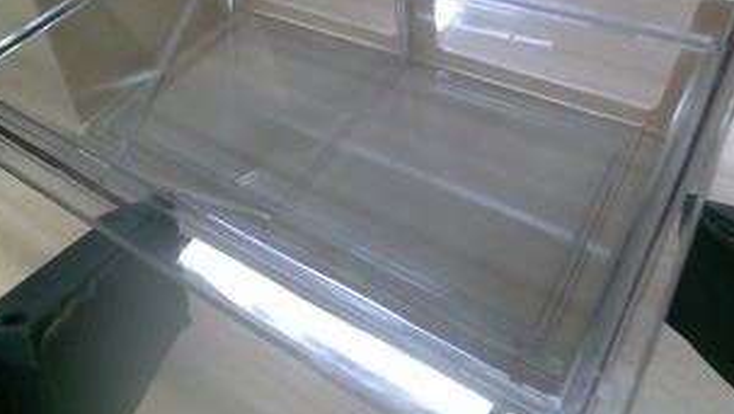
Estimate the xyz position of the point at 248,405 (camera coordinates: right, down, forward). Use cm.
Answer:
(-4.0, 6.7, 18.2)

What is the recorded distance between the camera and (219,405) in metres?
0.183

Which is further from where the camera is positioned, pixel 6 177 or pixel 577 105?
pixel 6 177

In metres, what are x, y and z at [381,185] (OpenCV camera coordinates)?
(0.006, -0.010, 0.226)

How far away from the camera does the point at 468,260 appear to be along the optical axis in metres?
0.202

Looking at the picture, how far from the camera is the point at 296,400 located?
0.590 feet

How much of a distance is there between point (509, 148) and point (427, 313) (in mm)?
84

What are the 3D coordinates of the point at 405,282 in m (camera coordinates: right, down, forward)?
(0.015, 0.028, 0.201)

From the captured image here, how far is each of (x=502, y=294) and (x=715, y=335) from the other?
11.3cm

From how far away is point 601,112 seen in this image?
230 millimetres

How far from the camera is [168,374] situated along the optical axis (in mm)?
192

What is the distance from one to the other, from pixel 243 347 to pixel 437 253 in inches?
3.16

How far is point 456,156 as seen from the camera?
0.753 feet

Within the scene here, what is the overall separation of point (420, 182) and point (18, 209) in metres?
0.191

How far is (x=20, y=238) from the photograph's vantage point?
242mm

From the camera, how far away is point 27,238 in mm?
241

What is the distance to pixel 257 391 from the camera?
18.4cm
